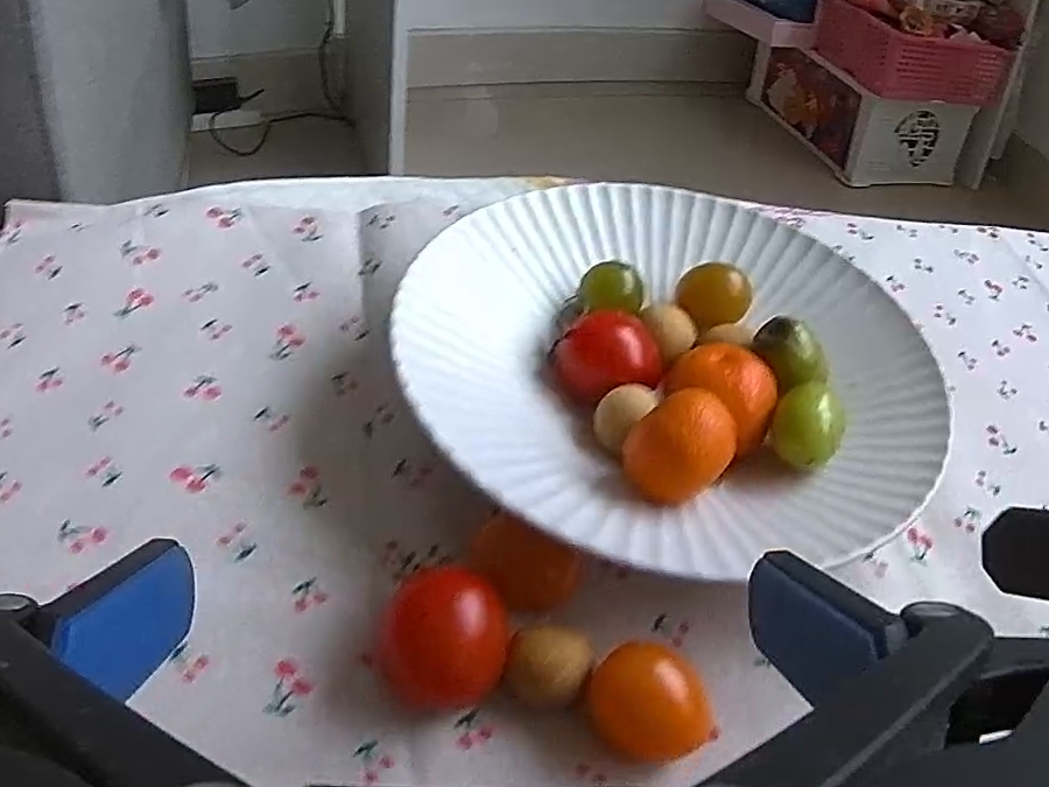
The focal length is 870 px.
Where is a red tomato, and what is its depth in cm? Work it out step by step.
Location: (442, 647)
Edge pixels: (382, 626), (506, 649)
Span in the image = sqrt((506 - 382)^2 + (649 - 626)^2) = 126 px
Actual span ≈ 3.5 cm
Depth = focal length * actual span / span in the image = 870 * 3.5 / 126 = 24.2 cm
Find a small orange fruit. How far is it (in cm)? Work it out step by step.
Location: (682, 448)
Edge pixels: (635, 487), (726, 407)
Span in the image = sqrt((726 - 635)^2 + (487 - 407)^2) = 121 px
Actual span ≈ 3.9 cm
Depth = focal length * actual span / span in the image = 870 * 3.9 / 121 = 28.0 cm
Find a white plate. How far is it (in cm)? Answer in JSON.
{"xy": [474, 306], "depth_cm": 33.8}
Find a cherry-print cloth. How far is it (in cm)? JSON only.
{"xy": [177, 363], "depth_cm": 34.6}
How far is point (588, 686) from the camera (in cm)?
23.2
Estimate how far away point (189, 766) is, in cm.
6.6
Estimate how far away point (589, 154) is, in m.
1.240
